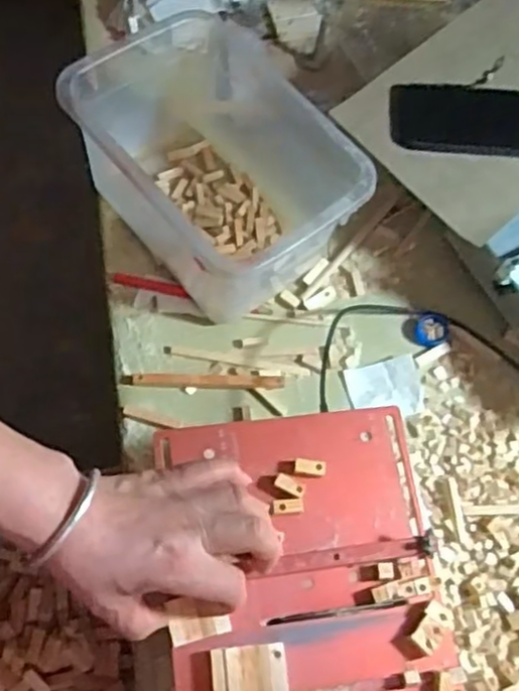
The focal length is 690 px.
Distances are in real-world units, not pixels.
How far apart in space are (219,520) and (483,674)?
0.311 meters

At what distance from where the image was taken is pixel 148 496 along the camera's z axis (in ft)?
1.432

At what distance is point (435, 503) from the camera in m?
0.644

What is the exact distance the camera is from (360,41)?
0.748 metres

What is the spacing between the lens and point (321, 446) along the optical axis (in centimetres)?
53.3

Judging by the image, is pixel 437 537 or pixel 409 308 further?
pixel 409 308

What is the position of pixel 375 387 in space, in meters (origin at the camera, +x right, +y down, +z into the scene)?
(0.114, 0.041, 0.691)

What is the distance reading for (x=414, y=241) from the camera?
745mm

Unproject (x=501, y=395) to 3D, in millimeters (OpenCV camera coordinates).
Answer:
(239, 49, 696)

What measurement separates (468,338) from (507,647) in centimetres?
28.8

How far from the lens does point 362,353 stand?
697mm

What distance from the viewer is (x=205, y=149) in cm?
75.9

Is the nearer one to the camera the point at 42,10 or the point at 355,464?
the point at 355,464

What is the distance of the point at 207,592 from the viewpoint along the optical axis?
16.45 inches

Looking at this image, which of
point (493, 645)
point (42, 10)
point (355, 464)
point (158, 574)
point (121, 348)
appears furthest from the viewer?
point (42, 10)

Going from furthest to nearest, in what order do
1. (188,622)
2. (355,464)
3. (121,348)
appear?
(121,348), (355,464), (188,622)

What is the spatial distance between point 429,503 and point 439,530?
2.5 centimetres

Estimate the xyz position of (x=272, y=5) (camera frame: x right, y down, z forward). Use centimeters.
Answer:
(1.5, -39.8, 81.2)

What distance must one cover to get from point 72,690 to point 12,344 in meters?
0.955

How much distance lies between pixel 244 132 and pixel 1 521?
52.4cm

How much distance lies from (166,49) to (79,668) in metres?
0.648

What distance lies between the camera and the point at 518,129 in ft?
2.269

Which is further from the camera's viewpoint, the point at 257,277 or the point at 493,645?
the point at 257,277
